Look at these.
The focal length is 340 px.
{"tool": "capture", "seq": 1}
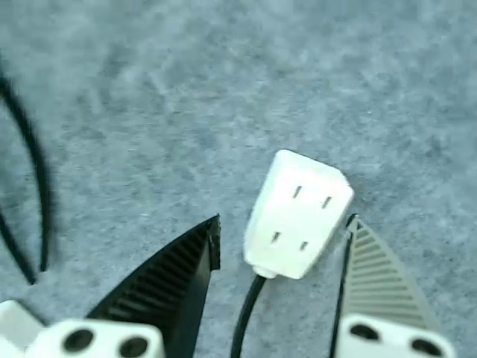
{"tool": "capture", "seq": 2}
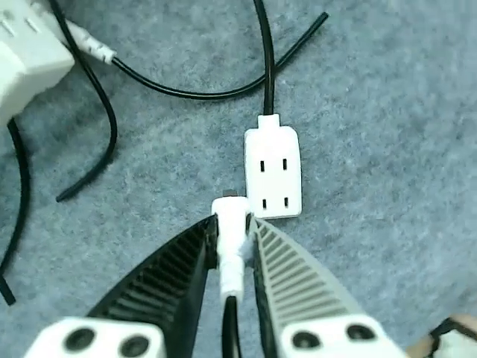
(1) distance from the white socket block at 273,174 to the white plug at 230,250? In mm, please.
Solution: 68
